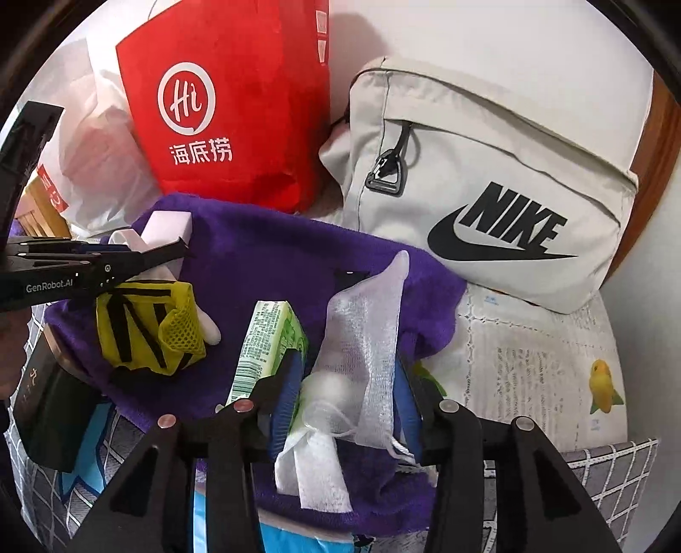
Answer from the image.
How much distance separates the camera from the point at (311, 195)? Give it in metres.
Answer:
0.280
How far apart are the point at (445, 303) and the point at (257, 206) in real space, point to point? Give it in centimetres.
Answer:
19.6
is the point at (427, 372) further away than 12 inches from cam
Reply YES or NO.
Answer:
NO.
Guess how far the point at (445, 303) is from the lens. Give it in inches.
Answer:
7.5
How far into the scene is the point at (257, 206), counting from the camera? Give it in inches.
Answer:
9.5
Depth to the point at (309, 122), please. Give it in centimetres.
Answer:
22.0
